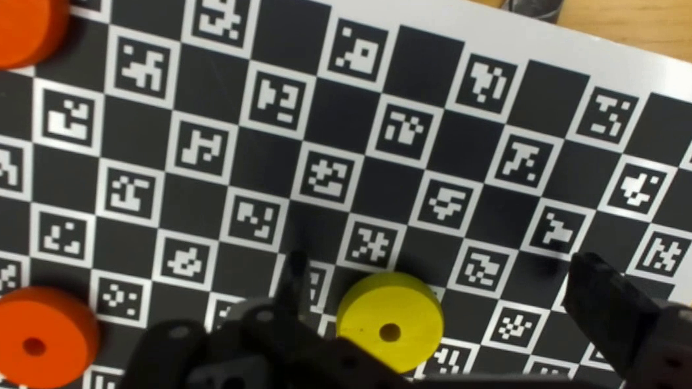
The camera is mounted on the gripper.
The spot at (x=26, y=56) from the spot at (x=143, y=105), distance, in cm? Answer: Estimated: 3 centimeters.
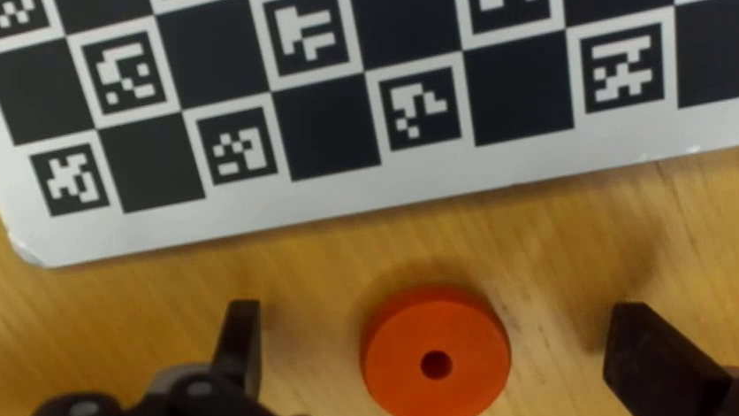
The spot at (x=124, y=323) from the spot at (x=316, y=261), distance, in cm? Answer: Estimated: 5 centimeters.
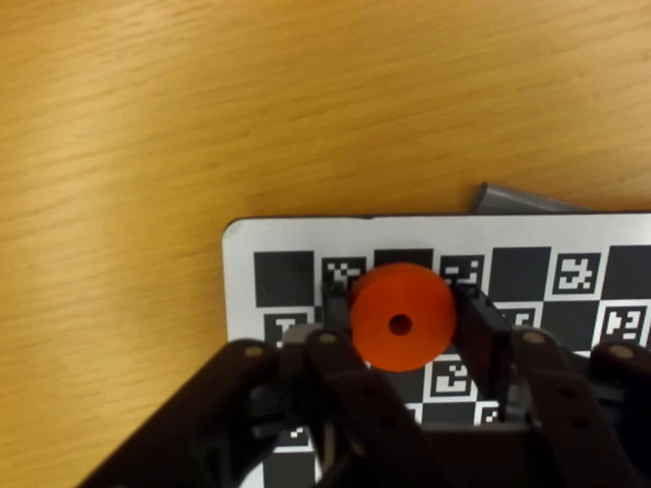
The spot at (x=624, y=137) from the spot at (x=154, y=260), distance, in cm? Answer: Estimated: 18 centimeters.
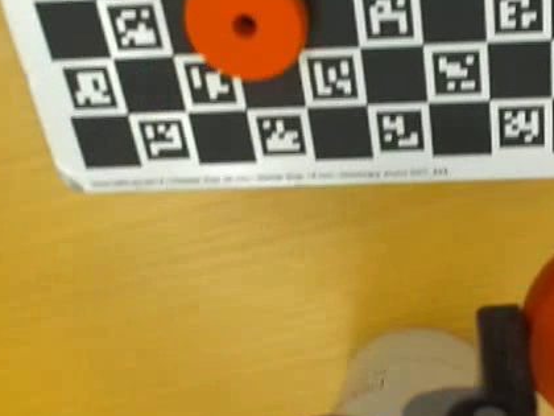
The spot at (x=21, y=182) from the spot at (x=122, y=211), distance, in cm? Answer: Estimated: 4 centimeters.
